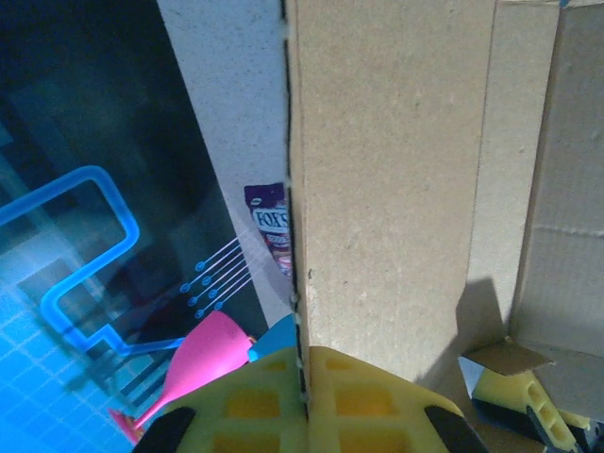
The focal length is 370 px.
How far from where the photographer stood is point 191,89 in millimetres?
483

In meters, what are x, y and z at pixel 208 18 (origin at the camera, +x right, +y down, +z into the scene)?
(-0.100, -0.222, 0.383)

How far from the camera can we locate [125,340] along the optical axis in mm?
564

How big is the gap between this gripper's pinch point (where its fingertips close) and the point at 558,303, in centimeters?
20.1

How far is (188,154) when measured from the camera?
1.732 ft

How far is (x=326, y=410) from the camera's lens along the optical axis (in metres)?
0.064

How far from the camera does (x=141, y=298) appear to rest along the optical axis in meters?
0.557

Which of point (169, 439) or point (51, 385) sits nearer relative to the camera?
point (169, 439)

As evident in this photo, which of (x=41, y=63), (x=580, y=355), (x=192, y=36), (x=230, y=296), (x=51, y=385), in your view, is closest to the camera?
(x=580, y=355)

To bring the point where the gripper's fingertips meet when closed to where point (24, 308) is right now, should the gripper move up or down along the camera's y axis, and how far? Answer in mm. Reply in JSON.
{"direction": "down", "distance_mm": 58}

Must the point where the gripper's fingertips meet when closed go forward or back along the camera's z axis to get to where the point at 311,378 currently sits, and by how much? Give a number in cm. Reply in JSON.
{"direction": "back", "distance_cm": 1.9}

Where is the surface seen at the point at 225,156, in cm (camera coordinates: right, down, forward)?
(-11.2, -10.6, 52.7)

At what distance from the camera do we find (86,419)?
560mm

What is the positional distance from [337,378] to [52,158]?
0.446 meters

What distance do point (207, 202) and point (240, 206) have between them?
0.053 meters

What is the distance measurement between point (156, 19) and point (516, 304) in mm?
469

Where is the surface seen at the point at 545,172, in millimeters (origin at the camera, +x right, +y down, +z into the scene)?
(132, -32, 199)

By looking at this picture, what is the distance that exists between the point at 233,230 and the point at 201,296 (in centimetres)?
13.0

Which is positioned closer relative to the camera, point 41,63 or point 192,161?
point 41,63

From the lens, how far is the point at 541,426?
20.8cm

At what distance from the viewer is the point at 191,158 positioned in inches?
21.02

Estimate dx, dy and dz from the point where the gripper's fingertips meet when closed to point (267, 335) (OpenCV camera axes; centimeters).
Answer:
(-4.1, 8.3, 31.9)

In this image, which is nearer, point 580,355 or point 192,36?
point 580,355

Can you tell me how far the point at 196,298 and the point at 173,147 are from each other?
0.273 meters

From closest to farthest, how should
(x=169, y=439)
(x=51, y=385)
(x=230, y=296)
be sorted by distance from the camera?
(x=169, y=439)
(x=51, y=385)
(x=230, y=296)

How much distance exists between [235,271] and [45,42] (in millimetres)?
446

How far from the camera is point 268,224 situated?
0.495 meters
